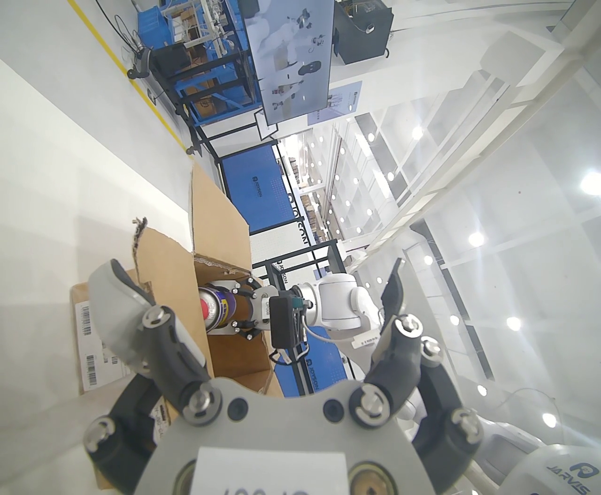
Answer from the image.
Q: depth from camera for pixel (x=234, y=373)
Options: 0.50 meters | 0.25 meters
A: 0.50 meters
Q: Pick the nearer of pixel (x=123, y=232) and pixel (x=433, y=241).
Options: pixel (x=123, y=232) | pixel (x=433, y=241)
A: pixel (x=123, y=232)
Q: I'd like the distance from the camera to pixel (x=396, y=148).
Options: 8.39 meters | 2.75 meters | 4.80 meters | 14.65 meters
A: 4.80 meters
Q: How far does the camera sit from pixel (x=400, y=233)?
Options: 8.88 meters | 5.83 meters | 3.84 meters
A: 5.83 meters
Q: Depth estimate for pixel (x=149, y=148), please.
Options: 1.78 meters | 1.11 meters
A: 1.78 meters
Q: Work out how far pixel (x=79, y=475) is from the camera's viewpoint.
Options: 0.18 meters | 0.12 meters
A: 0.18 meters
